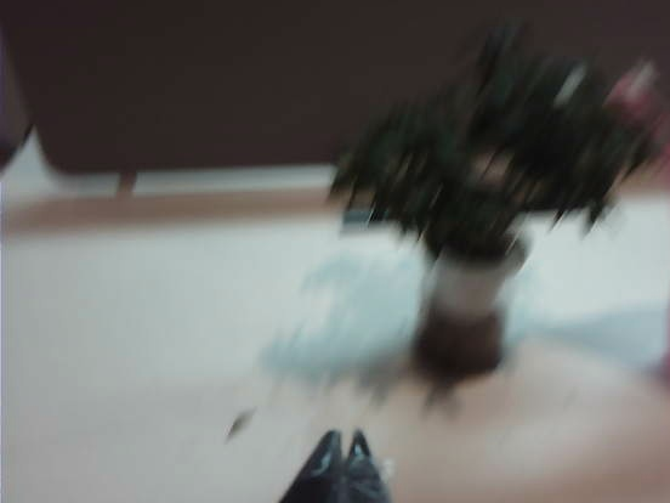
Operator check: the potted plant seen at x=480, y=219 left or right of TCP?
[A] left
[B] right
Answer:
B
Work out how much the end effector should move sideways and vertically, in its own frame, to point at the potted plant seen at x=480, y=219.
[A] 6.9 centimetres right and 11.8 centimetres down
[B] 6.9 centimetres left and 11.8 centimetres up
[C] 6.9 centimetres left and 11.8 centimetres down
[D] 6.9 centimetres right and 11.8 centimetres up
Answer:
A
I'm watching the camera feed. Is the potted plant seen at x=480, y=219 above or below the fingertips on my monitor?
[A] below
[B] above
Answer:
B
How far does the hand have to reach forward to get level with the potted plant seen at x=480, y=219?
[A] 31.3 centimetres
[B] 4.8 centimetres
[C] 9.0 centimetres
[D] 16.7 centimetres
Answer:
A
